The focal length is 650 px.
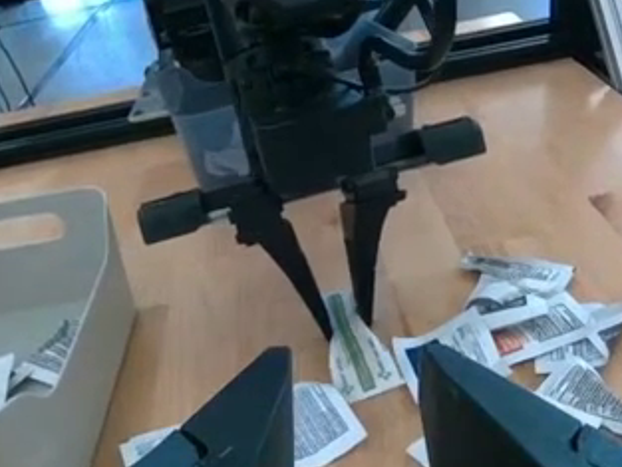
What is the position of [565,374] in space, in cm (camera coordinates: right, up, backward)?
(11.8, -6.6, -30.0)

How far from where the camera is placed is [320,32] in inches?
10.58

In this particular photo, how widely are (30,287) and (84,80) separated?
3.05 metres

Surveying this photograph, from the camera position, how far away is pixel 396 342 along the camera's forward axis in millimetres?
344

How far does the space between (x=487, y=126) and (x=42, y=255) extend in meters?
0.36

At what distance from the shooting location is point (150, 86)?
0.70 metres

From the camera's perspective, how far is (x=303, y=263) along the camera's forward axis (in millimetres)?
346

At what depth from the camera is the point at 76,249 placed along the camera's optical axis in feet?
1.31

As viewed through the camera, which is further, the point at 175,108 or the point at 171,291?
the point at 175,108

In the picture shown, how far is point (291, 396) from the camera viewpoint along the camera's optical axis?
0.295ft

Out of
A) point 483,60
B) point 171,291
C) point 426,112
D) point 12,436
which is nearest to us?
point 12,436

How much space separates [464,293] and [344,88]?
0.15 m

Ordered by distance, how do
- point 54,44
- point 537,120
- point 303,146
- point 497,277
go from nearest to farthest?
point 303,146 < point 497,277 < point 537,120 < point 54,44

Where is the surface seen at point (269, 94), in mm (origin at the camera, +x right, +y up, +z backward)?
(-19, 61, -286)

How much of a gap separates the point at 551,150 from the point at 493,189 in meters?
0.07

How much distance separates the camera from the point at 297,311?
1.257 feet

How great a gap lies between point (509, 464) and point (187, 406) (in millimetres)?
280

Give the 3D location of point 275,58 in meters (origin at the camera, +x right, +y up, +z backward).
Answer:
(-0.016, 0.075, -0.279)

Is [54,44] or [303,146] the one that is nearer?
[303,146]

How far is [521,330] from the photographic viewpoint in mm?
330

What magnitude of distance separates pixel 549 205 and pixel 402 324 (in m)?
0.15

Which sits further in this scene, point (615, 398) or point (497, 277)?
point (497, 277)

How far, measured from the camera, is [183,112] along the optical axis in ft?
1.53
